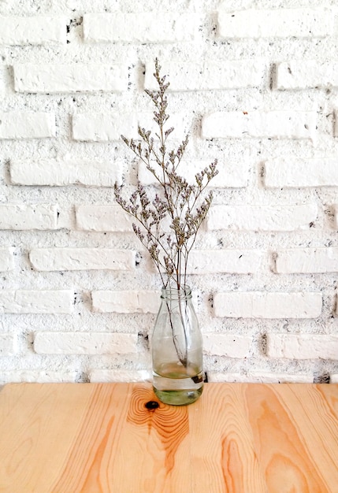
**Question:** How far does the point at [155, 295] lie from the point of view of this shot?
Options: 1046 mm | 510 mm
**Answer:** 1046 mm

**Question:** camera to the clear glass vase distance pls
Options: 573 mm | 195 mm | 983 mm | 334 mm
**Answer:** 983 mm

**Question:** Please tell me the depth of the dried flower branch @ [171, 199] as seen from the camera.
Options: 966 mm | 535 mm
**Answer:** 966 mm

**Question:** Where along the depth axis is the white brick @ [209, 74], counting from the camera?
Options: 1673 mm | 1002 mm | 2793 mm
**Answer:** 1002 mm

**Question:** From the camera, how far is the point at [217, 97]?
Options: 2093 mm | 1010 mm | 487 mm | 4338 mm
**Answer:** 1010 mm

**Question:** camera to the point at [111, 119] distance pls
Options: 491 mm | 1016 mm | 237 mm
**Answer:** 1016 mm

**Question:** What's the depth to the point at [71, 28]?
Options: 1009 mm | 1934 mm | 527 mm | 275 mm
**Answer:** 1009 mm

